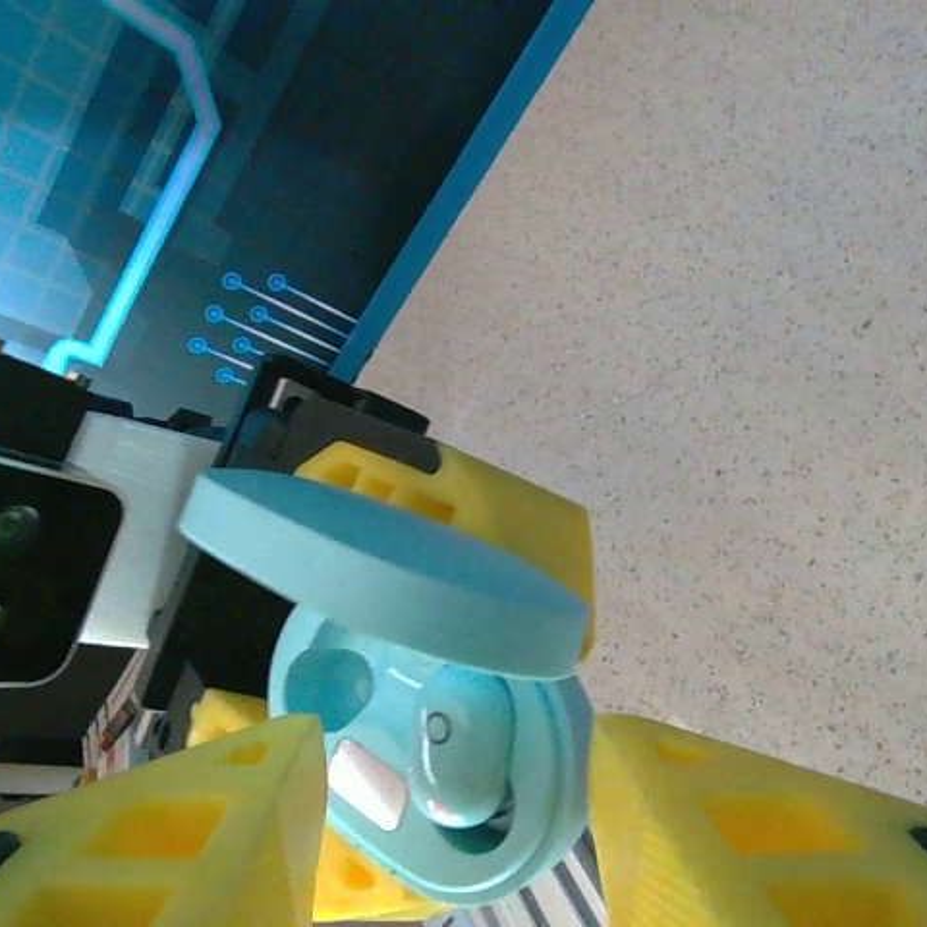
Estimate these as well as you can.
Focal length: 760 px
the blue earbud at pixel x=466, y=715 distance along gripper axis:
0.008 metres.
